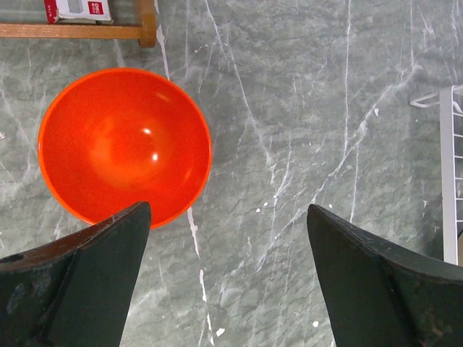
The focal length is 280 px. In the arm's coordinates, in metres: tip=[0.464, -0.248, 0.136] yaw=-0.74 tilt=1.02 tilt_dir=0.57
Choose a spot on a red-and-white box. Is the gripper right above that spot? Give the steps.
Red-and-white box: at (76, 11)
Where the gripper would land: (183, 208)
Offset right in the picture ≈ -0.093 m
Offset up in the picture ≈ 0.149 m
Picture right, in the arm's axes = (cos(yaw), sin(yaw)) = (cos(-0.74), sin(-0.74)) = (0.738, -0.674)
Picture up, in the arm's axes = (-sin(yaw), cos(yaw)) = (0.674, 0.738)
Move = offset right · picture right + offset up · picture up = -0.093 · (0.738, -0.674) + 0.149 · (0.674, 0.738) = (0.032, 0.173) m
Goal = tip + move = (0.464, -0.248) + (0.032, 0.173) = (0.496, -0.075) m
Distance to move = √(0.032² + 0.173²) = 0.176 m
Lined up (within 0.02 m)? 0.176 ≥ 0.02, so no
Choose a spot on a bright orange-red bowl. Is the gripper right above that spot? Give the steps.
Bright orange-red bowl: at (124, 137)
Where the gripper would land: (183, 208)
Offset right in the picture ≈ -0.054 m
Offset up in the picture ≈ 0.055 m
Picture right, in the arm's axes = (cos(yaw), sin(yaw)) = (cos(-0.74), sin(-0.74)) = (0.738, -0.674)
Picture up, in the arm's axes = (-sin(yaw), cos(yaw)) = (0.674, 0.738)
Move = offset right · picture right + offset up · picture up = -0.054 · (0.738, -0.674) + 0.055 · (0.674, 0.738) = (-0.003, 0.077) m
Goal = tip + move = (0.464, -0.248) + (-0.003, 0.077) = (0.461, -0.171) m
Distance to move = √((-0.003)² + 0.077²) = 0.077 m
Lined up (within 0.02 m)? 0.077 ≥ 0.02, so no
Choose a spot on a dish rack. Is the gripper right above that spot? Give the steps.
Dish rack: at (449, 99)
Where the gripper would land: (183, 208)
Offset right in the picture ≈ 0.305 m
Offset up in the picture ≈ 0.130 m
Picture right, in the arm's axes = (cos(yaw), sin(yaw)) = (cos(-0.74), sin(-0.74)) = (0.738, -0.674)
Picture up, in the arm's axes = (-sin(yaw), cos(yaw)) = (0.674, 0.738)
Move = offset right · picture right + offset up · picture up = 0.305 · (0.738, -0.674) + 0.130 · (0.674, 0.738) = (0.313, -0.110) m
Goal = tip + move = (0.464, -0.248) + (0.313, -0.110) = (0.777, -0.358) m
Distance to move = √(0.313² + (-0.110)²) = 0.332 m
Lined up (within 0.02 m)? 0.332 ≥ 0.02, so no
